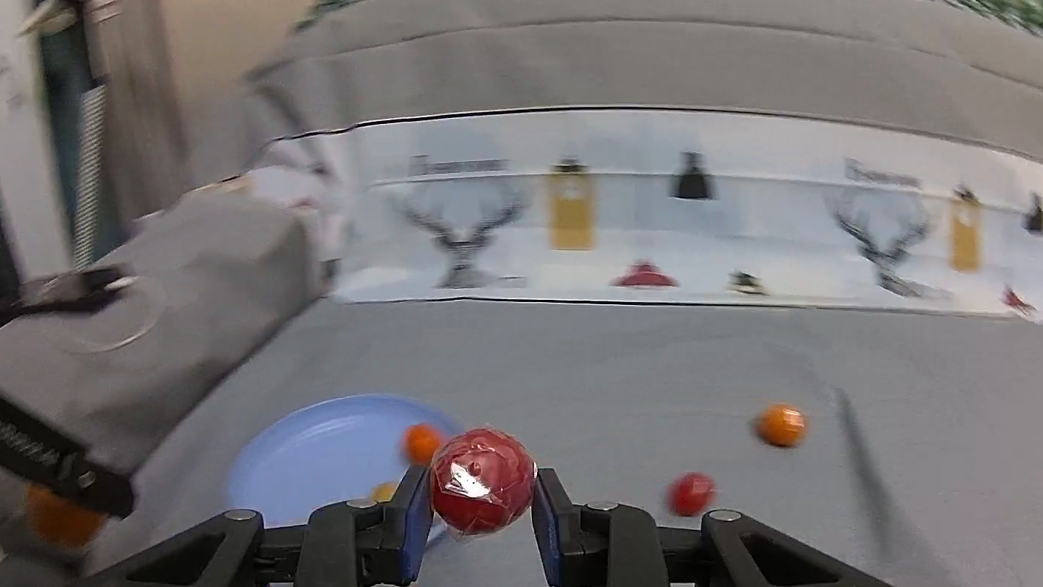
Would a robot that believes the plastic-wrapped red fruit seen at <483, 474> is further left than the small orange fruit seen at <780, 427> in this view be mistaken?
no
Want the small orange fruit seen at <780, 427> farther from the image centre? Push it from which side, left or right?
left
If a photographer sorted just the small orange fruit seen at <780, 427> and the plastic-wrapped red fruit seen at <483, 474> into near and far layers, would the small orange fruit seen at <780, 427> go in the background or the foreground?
the background
